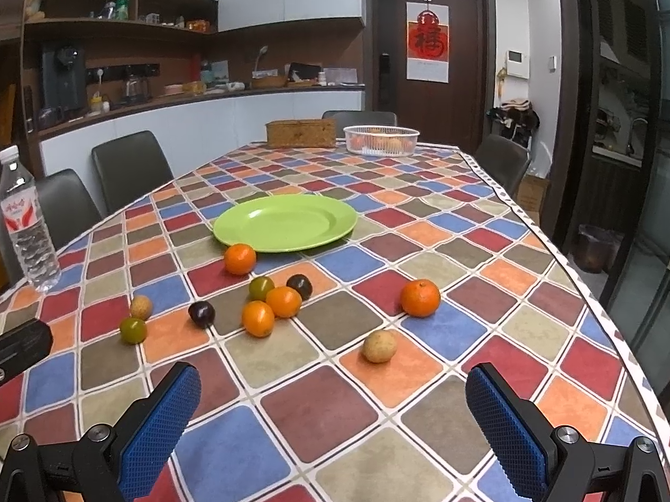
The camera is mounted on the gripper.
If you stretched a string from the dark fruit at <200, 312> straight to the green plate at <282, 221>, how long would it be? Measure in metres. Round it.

About 0.26 m

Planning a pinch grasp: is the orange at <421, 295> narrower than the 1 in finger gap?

No

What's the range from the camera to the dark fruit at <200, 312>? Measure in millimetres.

About 300 mm

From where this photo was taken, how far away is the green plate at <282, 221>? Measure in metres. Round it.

About 0.53 m

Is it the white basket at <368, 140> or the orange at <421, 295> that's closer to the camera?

The orange

